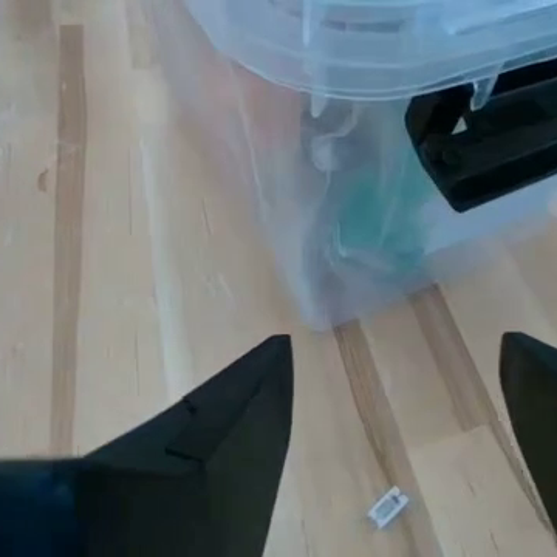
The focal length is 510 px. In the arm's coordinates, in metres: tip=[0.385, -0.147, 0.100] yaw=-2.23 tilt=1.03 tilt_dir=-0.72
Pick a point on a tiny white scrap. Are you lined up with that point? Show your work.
Tiny white scrap: at (386, 506)
Where the gripper would land if lowered vertically: (349, 499)
Gap right in the image ~ 0.013 m
Gap up in the image ~ -0.002 m
Image right, in the arm's axes = (cos(yaw), sin(yaw)) = (cos(-2.23), sin(-2.23)) = (-0.612, -0.790)
Image up, in the arm's axes = (-sin(yaw), cos(yaw)) = (0.790, -0.612)
Move = gap right * image right + gap up * image up = 0.013 * (-0.612, -0.790) + (-0.002) * (0.790, -0.612) = (-0.010, -0.009) m
New position = tip + move = (0.385, -0.147) + (-0.010, -0.009) = (0.375, -0.156) m
Length of the move = sqrt((-0.010)**2 + (-0.009)**2) = 0.013 m
Lined up (within 0.02 m)? 0.013 < 0.02, so yes
